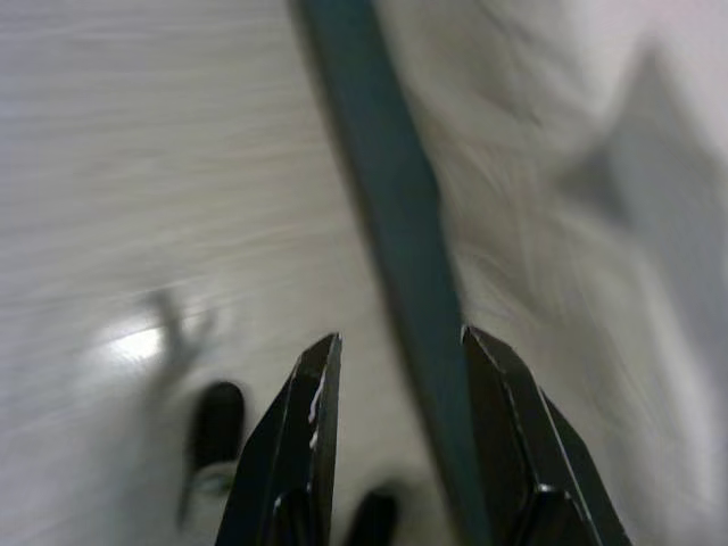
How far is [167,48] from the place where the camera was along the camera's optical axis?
0.82 m

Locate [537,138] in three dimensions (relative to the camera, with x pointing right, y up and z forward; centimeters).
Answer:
(13.5, 10.7, 37.1)

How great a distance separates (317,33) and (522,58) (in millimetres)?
586

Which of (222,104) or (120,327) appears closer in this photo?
(120,327)

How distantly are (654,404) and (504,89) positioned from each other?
0.898 feet

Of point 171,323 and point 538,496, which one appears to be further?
point 171,323

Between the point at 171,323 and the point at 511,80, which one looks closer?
the point at 511,80

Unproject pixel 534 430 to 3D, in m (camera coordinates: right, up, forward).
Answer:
(0.027, -0.026, 0.076)

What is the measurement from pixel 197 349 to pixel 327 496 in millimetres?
653

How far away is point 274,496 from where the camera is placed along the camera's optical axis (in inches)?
2.67

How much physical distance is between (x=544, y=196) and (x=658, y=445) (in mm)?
210

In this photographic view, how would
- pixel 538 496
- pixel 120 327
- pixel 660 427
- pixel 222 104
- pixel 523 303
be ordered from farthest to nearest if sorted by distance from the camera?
pixel 222 104 → pixel 120 327 → pixel 523 303 → pixel 660 427 → pixel 538 496

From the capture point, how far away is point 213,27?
837mm

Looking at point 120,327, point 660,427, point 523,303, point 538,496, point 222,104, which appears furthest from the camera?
point 222,104

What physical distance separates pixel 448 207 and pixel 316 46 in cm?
55.0

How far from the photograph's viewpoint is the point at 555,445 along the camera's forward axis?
74 millimetres

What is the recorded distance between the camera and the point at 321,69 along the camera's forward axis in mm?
861

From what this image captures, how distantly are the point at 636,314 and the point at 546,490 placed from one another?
0.33 metres

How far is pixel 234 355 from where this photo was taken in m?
0.70

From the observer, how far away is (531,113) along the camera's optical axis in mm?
370

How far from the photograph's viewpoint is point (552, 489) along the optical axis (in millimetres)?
67

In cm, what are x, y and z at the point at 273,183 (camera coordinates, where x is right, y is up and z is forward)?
(-16.7, 15.4, 81.6)

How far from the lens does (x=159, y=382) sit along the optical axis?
2.101ft
